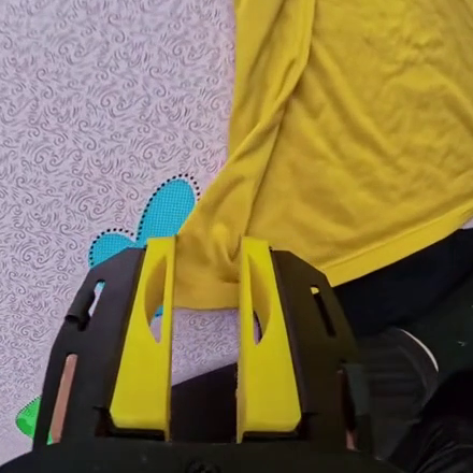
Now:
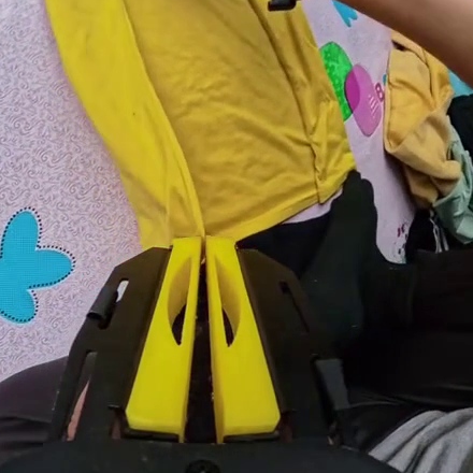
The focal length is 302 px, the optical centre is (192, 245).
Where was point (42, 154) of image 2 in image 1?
[213, 98]
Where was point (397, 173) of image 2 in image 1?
out of view
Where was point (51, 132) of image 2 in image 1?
[228, 68]
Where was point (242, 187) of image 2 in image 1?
[435, 181]
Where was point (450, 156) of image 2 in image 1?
out of view
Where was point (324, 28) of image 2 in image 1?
out of view
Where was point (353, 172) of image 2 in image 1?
out of view
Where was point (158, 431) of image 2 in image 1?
on the gripper
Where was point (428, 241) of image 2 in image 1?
out of view
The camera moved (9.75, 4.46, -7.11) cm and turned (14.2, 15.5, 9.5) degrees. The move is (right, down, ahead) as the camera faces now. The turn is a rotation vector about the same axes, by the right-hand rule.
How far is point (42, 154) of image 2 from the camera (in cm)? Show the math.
In image 1: (213, 98)
Lens distortion: too large to triangulate
Depth by eye ~ 27.0 cm
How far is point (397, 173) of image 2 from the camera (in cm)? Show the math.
In image 1: out of view, so can't triangulate
Depth by eye ~ 61.0 cm
